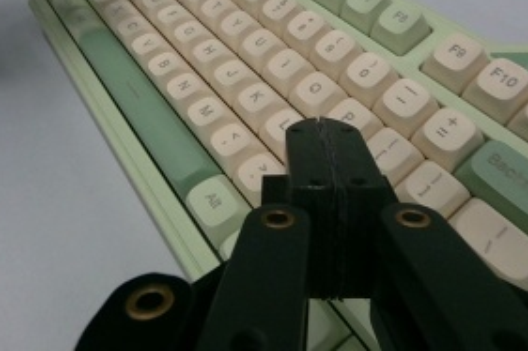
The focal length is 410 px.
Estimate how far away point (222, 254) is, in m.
0.13
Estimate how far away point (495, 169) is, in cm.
12.4
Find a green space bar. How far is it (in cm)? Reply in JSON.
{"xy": [179, 156], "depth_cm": 15.5}
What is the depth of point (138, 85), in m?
0.18
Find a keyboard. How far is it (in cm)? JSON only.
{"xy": [241, 36], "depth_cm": 18.6}
